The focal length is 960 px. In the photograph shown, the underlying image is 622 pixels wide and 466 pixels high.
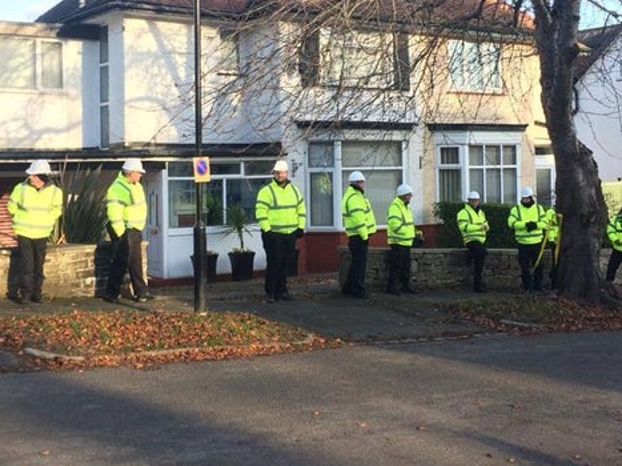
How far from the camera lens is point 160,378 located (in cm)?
866

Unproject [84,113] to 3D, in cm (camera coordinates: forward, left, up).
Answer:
(2098, 493, 260)

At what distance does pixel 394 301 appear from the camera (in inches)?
556

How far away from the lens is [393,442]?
6.57 m

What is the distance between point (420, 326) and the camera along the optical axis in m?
12.1

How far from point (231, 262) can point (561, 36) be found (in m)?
8.59

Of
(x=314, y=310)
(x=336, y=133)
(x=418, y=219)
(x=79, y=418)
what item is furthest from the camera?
(x=418, y=219)

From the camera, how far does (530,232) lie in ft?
53.0

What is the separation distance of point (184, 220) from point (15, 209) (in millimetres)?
7174

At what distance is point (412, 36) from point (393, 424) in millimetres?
7813

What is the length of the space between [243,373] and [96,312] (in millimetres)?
3547

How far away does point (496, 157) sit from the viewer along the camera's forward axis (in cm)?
2304

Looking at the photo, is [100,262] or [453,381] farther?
[100,262]

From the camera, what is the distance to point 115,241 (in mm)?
13165

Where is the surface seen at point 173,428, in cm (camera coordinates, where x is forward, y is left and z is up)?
(688, 98, -139)

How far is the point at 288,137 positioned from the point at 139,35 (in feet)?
12.2

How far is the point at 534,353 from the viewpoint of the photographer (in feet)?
34.2

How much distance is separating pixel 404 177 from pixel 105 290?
972 cm

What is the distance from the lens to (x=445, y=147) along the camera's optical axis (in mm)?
22386

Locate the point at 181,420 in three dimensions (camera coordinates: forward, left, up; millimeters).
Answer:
(7117, 955, -1384)

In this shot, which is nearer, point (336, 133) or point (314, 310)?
point (314, 310)

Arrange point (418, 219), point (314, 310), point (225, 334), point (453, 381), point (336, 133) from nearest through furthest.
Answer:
point (453, 381)
point (225, 334)
point (314, 310)
point (336, 133)
point (418, 219)

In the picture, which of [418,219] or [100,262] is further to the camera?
[418,219]
